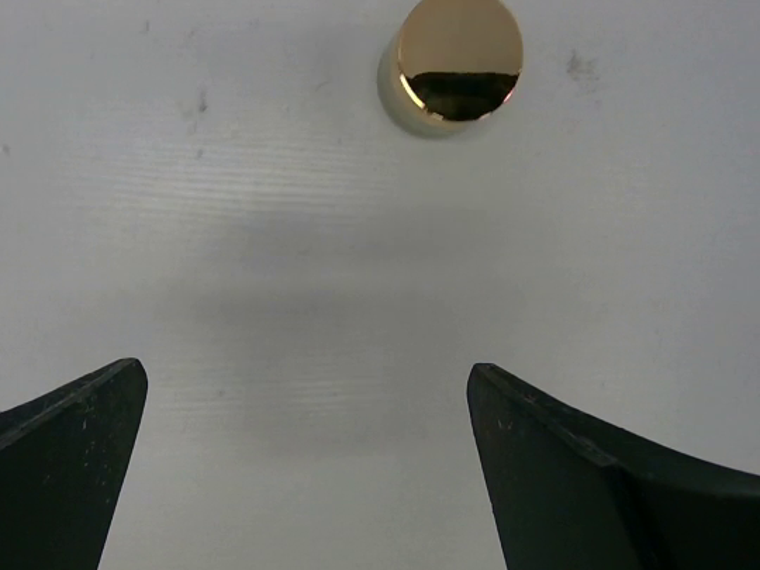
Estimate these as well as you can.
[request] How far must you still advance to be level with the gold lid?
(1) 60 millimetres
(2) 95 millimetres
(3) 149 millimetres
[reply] (3)
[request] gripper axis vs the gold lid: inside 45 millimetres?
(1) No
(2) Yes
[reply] (1)
